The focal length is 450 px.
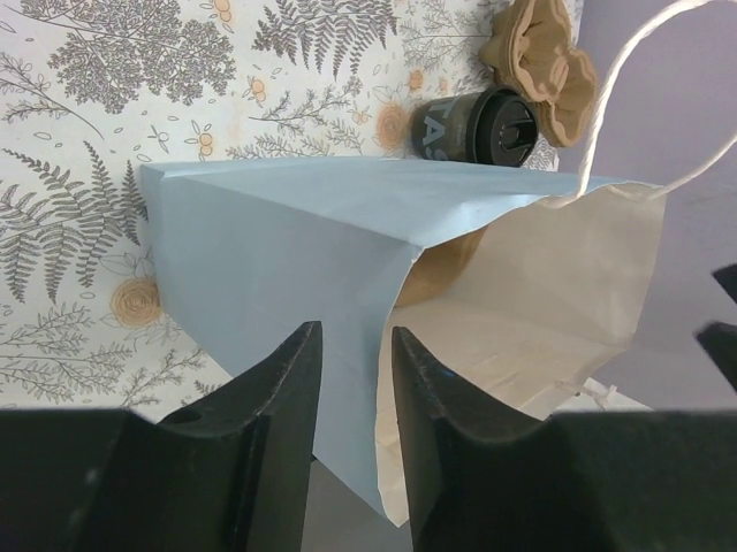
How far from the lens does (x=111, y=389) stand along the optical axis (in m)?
0.35

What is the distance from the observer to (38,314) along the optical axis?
0.30 metres

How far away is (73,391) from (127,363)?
0.132 ft

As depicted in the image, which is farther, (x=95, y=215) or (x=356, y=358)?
(x=95, y=215)

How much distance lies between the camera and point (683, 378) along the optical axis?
0.69m

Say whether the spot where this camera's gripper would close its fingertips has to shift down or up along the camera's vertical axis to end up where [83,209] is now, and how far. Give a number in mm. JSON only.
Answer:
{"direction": "up", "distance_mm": 66}

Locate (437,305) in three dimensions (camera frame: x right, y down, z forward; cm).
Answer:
(6.3, 2.1, 37.0)

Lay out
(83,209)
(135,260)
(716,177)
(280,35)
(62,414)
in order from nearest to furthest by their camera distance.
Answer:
(62,414), (83,209), (135,260), (280,35), (716,177)

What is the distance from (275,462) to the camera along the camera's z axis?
69 millimetres

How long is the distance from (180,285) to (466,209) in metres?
0.20

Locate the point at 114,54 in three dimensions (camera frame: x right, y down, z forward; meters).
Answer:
(-0.159, -0.146, 0.290)

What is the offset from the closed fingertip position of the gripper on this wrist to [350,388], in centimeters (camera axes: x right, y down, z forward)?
(-0.2, 1.9, 0.7)

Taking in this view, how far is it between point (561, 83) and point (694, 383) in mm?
498

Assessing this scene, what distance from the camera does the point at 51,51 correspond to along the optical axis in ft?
0.88

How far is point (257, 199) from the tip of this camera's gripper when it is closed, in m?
0.08

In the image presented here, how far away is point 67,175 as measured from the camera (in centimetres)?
29.1

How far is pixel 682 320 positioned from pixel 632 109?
0.32 metres

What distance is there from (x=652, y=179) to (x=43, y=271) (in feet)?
2.45

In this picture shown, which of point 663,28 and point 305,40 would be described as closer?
point 305,40

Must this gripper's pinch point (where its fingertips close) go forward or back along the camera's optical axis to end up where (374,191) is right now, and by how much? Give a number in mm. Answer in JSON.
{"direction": "forward", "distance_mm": 40}

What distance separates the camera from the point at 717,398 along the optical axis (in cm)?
66.1

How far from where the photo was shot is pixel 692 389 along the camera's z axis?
0.69m

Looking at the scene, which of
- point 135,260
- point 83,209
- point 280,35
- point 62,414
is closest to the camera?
point 62,414

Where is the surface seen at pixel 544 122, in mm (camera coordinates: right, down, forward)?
(226, -193, 549)

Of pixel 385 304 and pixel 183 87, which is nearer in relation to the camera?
pixel 385 304

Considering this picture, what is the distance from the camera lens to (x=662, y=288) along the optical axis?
68.3cm

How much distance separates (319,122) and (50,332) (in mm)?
269
